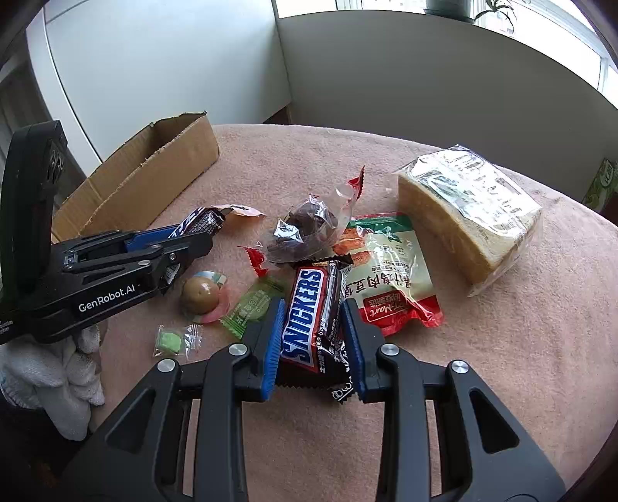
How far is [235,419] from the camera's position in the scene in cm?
4.9

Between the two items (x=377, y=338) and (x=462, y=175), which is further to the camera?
(x=462, y=175)

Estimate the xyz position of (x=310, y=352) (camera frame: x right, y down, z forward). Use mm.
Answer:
(0, 47, 95)

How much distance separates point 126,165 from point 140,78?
18.3 cm

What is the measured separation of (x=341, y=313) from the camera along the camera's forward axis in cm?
11.3

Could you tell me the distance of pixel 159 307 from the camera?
6.16 inches

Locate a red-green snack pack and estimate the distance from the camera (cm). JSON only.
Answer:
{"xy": [390, 278], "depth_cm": 13.4}

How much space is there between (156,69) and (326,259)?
488mm

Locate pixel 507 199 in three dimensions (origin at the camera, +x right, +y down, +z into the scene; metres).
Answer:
(0.142, -0.032, 0.125)

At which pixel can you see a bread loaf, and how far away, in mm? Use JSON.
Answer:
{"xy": [471, 209], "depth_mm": 132}

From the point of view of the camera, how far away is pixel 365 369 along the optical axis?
0.071 meters

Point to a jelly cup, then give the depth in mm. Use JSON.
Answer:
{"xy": [201, 295], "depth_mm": 145}

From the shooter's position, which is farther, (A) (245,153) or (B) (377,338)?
(A) (245,153)

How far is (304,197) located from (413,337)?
0.145 metres

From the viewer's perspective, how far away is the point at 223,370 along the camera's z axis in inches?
2.59

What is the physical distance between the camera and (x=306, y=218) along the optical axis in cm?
13.8

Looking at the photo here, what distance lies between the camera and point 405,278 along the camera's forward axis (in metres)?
0.140

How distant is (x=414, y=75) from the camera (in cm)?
48.1

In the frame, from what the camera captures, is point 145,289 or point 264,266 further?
point 264,266

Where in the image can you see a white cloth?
[50,382]

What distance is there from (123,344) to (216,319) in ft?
0.316

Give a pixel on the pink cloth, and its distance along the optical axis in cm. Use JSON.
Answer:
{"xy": [502, 348], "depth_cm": 10.5}
